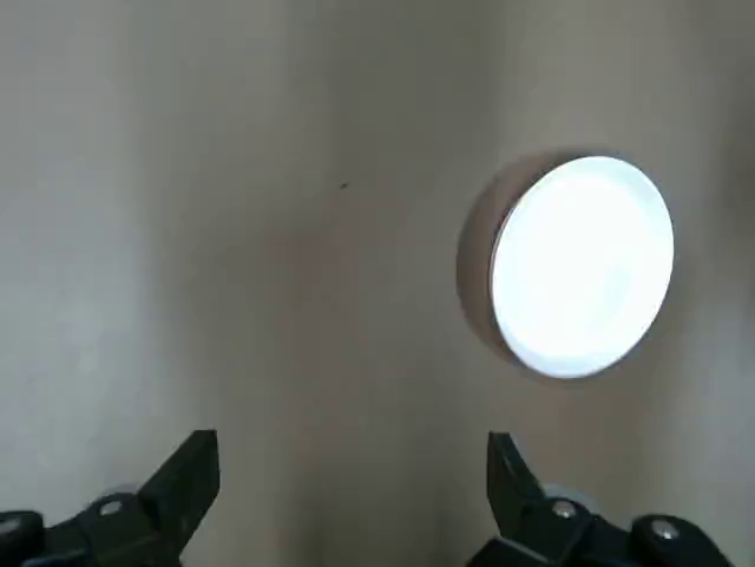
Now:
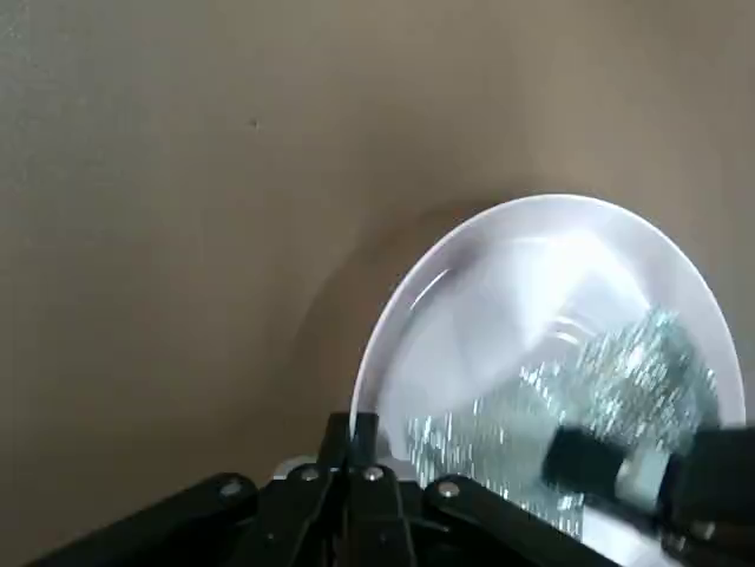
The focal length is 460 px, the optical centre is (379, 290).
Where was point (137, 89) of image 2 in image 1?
[457, 70]
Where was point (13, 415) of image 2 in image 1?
[394, 208]
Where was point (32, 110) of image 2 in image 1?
[418, 76]
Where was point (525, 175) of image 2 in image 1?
[614, 136]
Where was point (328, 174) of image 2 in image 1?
[526, 122]
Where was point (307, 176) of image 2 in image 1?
[517, 122]
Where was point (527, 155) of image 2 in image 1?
[617, 126]
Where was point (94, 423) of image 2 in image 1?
[420, 218]
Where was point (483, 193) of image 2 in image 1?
[591, 143]
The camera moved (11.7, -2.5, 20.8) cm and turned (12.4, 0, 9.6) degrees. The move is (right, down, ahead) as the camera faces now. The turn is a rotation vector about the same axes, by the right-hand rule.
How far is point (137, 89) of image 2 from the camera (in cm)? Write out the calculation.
Match in image 1: (457, 70)
Lens distortion: small
Corrected for the turn = (457, 70) rotated by (-12.4, 0, -9.6) degrees = (424, 173)
Disparity in x = 424 - 137 = 287 px
Pixels from centre = 424 - 379 = 45 px
Depth = (focal length * move right - pixels from centre * move ahead) / disparity = (460 * 11.7 - 45 * 20.8) / 287 = (5382 - 936) / 287 = 4446 / 287 = 15.5 cm
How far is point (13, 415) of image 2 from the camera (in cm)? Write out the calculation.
Match in image 1: (394, 208)
Lens distortion: small
Corrected for the turn = (394, 208) rotated by (-12.4, 0, -9.6) degrees = (388, 307)
Disparity in x = 388 - 13 = 375 px
Pixels from centre = 388 - 379 = 9 px
Depth = (focal length * move right - pixels from centre * move ahead) / disparity = (460 * 11.7 - 9 * 20.8) / 375 = (5382 - 187.2) / 375 = 5194.8 / 375 = 13.9 cm
